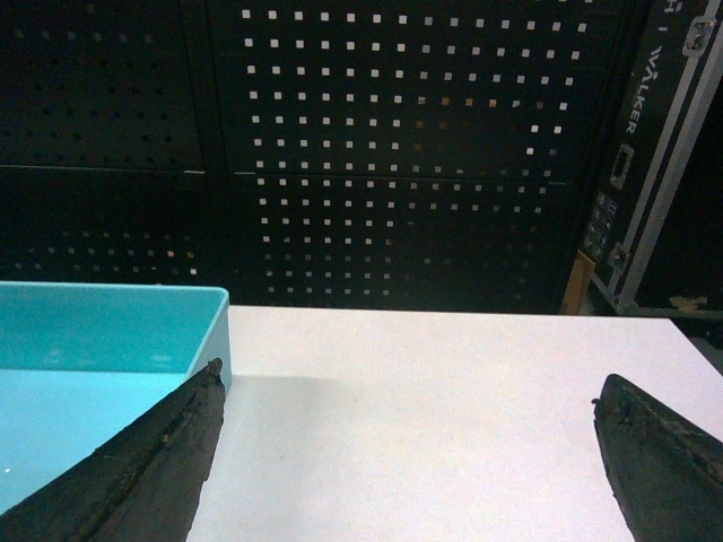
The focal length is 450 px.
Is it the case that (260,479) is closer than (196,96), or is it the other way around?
(260,479)

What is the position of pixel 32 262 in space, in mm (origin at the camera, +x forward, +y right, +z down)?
(851, -639, -33)

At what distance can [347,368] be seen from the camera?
459 mm

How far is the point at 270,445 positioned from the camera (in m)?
0.38

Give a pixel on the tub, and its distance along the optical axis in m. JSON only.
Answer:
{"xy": [103, 361], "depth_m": 0.431}

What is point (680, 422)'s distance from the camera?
8.0 centimetres

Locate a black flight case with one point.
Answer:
(655,158)

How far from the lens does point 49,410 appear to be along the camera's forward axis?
0.40 meters

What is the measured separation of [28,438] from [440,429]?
347mm

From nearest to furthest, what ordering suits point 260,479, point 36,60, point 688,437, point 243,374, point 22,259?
point 688,437, point 260,479, point 243,374, point 36,60, point 22,259

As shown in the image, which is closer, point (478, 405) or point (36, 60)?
point (478, 405)

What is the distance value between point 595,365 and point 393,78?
1.600 feet

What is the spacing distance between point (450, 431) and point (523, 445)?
0.06 meters

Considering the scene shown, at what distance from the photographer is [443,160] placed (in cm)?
74.5

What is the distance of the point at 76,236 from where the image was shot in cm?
82.4

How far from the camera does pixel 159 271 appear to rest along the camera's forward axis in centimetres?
85.7

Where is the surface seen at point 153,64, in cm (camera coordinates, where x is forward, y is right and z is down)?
(67.8, -32.6, -32.5)

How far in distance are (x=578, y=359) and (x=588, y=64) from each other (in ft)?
1.50

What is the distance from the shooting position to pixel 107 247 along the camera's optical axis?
83.5 cm
